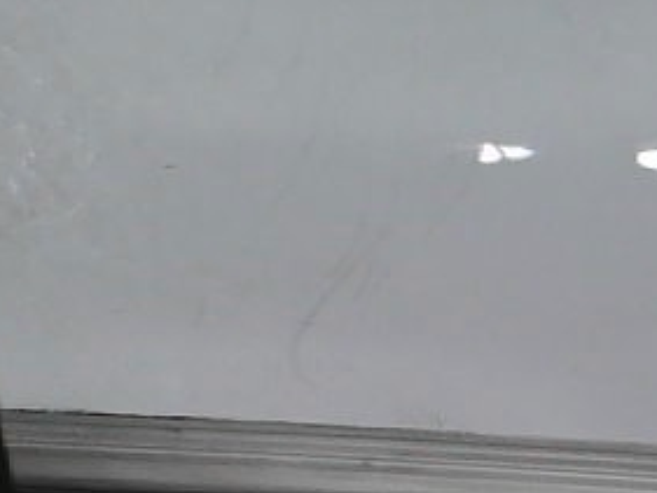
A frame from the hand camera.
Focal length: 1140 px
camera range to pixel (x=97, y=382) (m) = 0.327
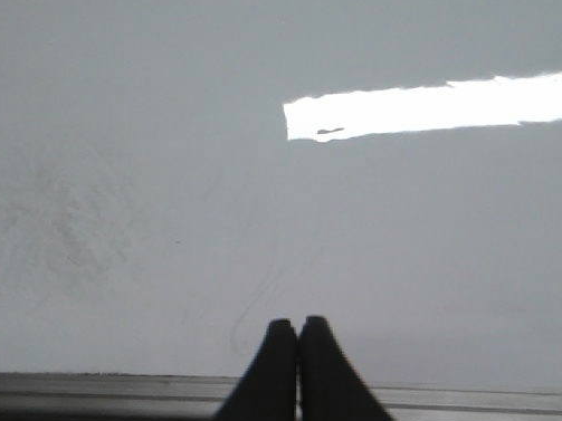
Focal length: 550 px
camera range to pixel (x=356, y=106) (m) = 0.298
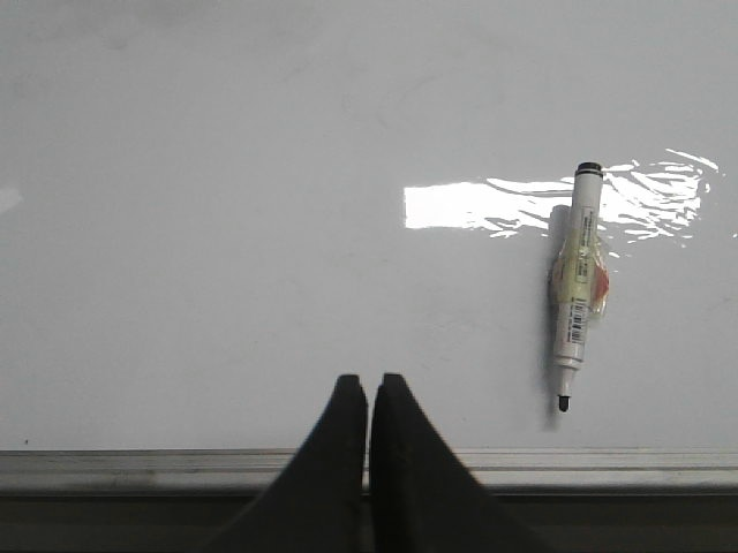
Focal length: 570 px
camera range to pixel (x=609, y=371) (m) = 0.308
